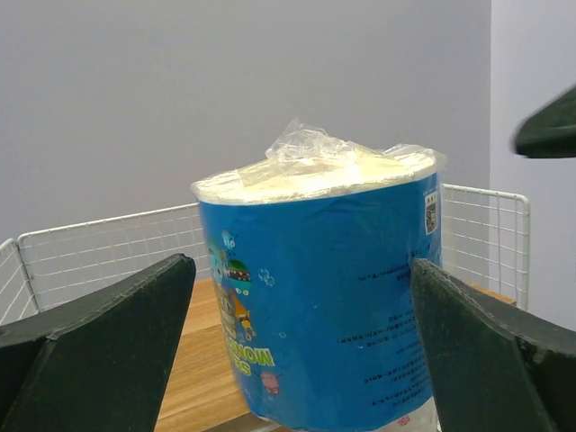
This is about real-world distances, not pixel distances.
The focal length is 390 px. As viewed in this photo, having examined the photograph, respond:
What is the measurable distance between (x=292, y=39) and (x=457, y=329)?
0.452 m

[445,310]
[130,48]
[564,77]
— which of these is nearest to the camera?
[445,310]

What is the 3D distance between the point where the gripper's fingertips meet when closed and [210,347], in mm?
119

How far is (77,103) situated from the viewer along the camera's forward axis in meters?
0.400

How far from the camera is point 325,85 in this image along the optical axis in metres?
0.503

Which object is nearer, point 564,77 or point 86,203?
point 86,203

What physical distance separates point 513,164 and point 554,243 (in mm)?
131

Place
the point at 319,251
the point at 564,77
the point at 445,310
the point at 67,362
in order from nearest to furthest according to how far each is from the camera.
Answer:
1. the point at 67,362
2. the point at 445,310
3. the point at 319,251
4. the point at 564,77

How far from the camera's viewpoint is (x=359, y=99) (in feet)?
1.717

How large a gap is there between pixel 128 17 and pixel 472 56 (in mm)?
472

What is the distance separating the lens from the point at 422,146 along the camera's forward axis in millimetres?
571

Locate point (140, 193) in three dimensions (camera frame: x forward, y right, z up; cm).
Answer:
(44.1, -16.2, 2.5)

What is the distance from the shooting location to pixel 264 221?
0.132m

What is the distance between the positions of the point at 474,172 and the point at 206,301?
0.495m

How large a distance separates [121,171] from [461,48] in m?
0.496

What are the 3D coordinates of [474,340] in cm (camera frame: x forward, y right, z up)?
(8.7, 4.3, -2.9)

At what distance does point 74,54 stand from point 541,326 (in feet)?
1.459

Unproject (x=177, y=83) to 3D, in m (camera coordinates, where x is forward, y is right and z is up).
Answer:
(0.436, -0.120, 0.145)

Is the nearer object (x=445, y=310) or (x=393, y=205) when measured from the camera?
(x=445, y=310)

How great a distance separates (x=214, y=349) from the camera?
0.234 m

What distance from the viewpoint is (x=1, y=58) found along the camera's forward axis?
14.52 inches

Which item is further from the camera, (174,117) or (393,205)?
(174,117)

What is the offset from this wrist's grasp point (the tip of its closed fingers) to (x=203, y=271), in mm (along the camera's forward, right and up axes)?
(209, -80, -31)

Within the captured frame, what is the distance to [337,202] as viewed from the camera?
129 millimetres

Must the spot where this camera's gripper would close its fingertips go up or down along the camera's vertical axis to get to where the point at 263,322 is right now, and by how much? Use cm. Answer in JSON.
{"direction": "down", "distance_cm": 2.0}

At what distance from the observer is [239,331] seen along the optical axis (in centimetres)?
14.9

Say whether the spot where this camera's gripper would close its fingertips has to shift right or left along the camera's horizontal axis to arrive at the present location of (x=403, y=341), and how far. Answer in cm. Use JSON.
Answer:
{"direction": "right", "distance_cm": 3.8}
